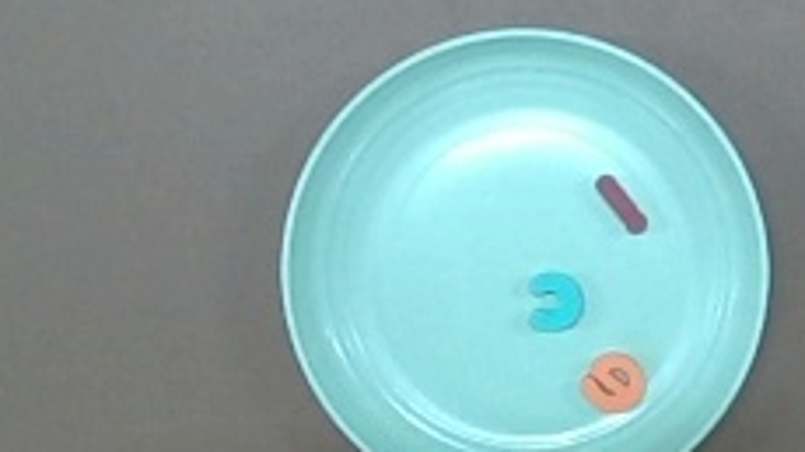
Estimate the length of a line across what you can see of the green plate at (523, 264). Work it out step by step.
Actual size ≈ 19.7 cm
Edges: (309, 380), (741, 163)
Apparent size = √((741 − 309)² + (380 − 163)²) = 483 px
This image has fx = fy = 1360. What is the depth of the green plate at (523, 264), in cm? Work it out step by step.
Depth = focal length × actual size / apparent size = 1360 × 19.7 / 483 = 55.5 cm
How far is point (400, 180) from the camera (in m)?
0.56
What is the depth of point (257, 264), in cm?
57.5
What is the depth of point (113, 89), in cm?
56.6
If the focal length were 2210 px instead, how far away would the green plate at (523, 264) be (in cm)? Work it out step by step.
Depth = focal length × actual size / apparent size = 2210 × 19.7 / 483 = 90.1 cm
